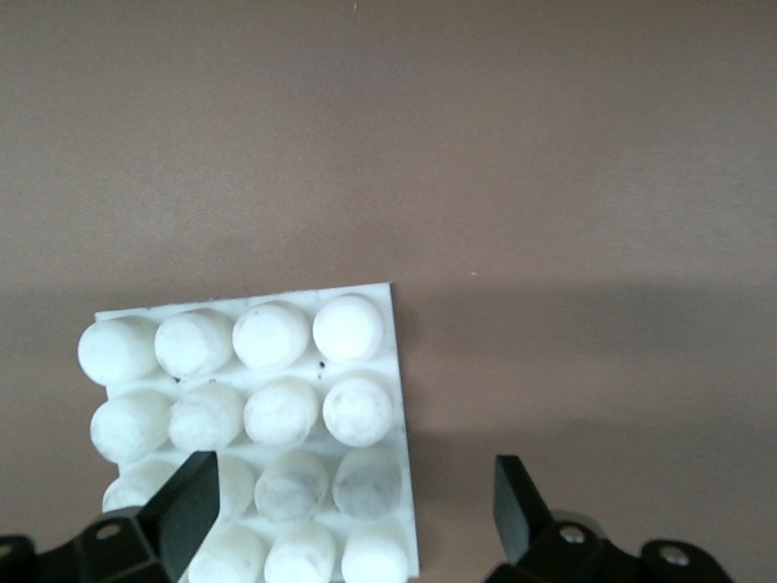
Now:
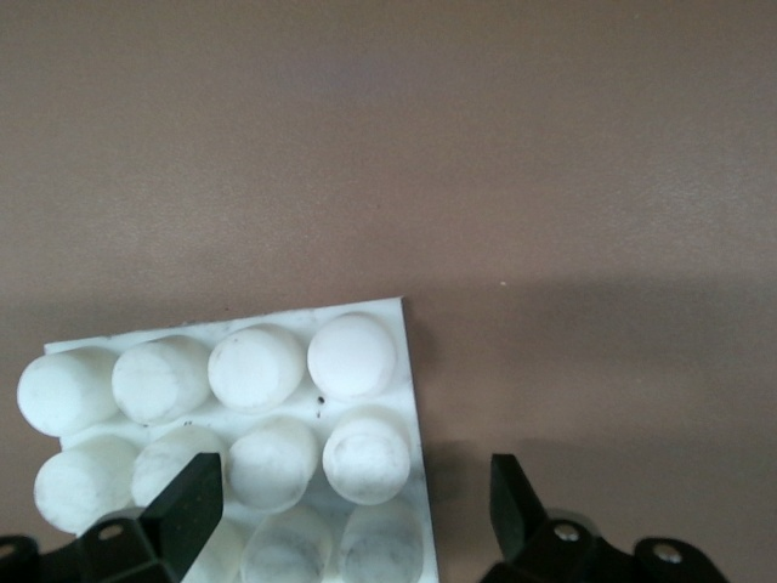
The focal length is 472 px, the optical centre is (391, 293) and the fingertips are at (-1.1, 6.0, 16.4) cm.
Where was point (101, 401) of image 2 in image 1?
[145, 359]
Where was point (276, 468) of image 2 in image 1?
[285, 415]
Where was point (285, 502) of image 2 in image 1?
[292, 442]
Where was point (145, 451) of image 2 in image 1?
[179, 400]
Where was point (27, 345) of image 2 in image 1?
[80, 313]
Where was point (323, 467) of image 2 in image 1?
[323, 415]
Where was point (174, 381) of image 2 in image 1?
[205, 345]
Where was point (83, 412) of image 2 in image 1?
[130, 367]
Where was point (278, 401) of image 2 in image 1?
[288, 362]
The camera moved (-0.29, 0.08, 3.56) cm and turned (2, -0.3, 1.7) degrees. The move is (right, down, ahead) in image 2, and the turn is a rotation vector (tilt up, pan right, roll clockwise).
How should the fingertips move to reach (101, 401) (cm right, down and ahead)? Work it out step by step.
Match in image 1: (145, 359)
Lens distortion: small
With the camera's turn undone = (145, 359) rotated by (-2, 0.3, -1.7) degrees = (149, 383)
Shift in x = 149 − 101 = 48 px
Pixels from centre = 149 − 391 = -242 px
Depth = (focal length × move right − pixels from centre × move ahead) / shift = (472 × (-0.29) − (-242) × 3.56) / 48 = (-136.88 − (-861.52)) / 48 = 724.64 / 48 = 15.1 cm
Right of the camera = (x − centre x) × depth / focal length = (101 − 391) × 15.1 / 472 = -9.3 cm
Down from the camera = (y − centre y) × depth / focal length = (401 − 293) × 15.1 / 472 = 3.5 cm
Offset = (right, down, depth) − fingertips = (-9.3, 3.5, 15.1) − (-1.1, 6.0, 16.4) = (-8.2, -2.5, -1.3) cm
Would closing now pinch that exact spot? no
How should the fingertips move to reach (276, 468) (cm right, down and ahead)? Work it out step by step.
Match in image 1: (285, 415)
Lens distortion: small
With the camera's turn undone = (285, 415) rotated by (-2, 0.3, -1.7) degrees = (291, 436)
Shift in y = 436 − 468 = -32 px
Pixels from centre = 436 − 293 = 143 px
Depth = (focal length × move down − pixels from centre × move ahead) / shift = (472 × 0.08 − 143 × 3.56) / (-32) = (37.76 − 509.08) / (-32) = -471.32 / (-32) = 14.7 cm
Right of the camera = (x − centre x) × depth / focal length = (276 − 391) × 14.7 / 472 = -3.6 cm
Down from the camera = (y − centre y) × depth / focal length = (468 − 293) × 14.7 / 472 = 5.5 cm
Offset = (right, down, depth) − fingertips = (-3.6, 5.5, 14.7) − (-1.1, 6.0, 16.4) = (-2.5, -0.5, -1.7) cm
Would closing now pinch that exact spot? maybe
